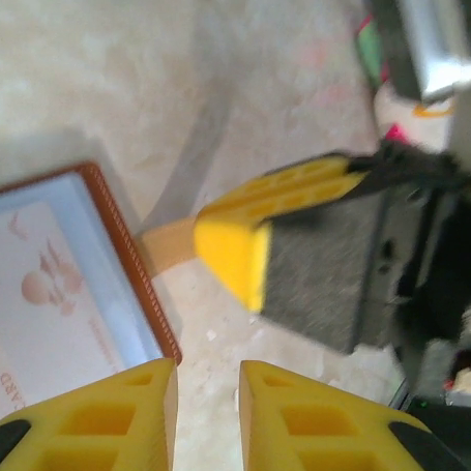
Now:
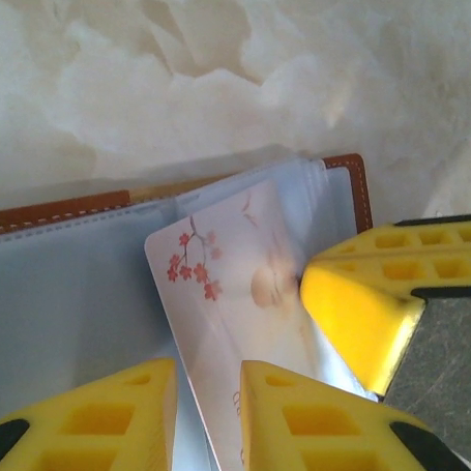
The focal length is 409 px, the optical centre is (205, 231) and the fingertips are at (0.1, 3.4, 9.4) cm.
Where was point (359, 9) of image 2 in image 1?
[75, 37]
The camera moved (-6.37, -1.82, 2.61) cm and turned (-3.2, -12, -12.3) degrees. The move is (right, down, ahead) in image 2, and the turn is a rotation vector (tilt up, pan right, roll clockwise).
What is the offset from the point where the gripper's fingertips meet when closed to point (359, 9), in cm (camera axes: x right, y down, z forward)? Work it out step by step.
Same point in image 1: (75, 37)
Lens distortion: small
Without the rotation = (75, 37) rotated by (3.2, 12, 12.3) degrees = (207, 1)
Disparity in x = 207 - 359 = -152 px
Pixels from centre = 207 - 205 = 2 px
Depth = (focal length * move right - pixels from centre * move ahead) / disparity = (409 * (-6.37) - 2 * 2.61) / (-152) = (-2605.33 - 5.22) / (-152) = -2610.55 / (-152) = 17.2 cm
Right of the camera = (x - centre x) * depth / focal length = (359 - 205) * 17.2 / 409 = 6.5 cm
Down from the camera = (y - centre y) * depth / focal length = (9 - 231) * 17.2 / 409 = -9.3 cm
From the fingertips = (right, down, depth) - fingertips = (6.5, -9.3, 17.2) - (0.1, 3.4, 9.4) = (6.4, -12.7, 7.8) cm
Between the fingers? no
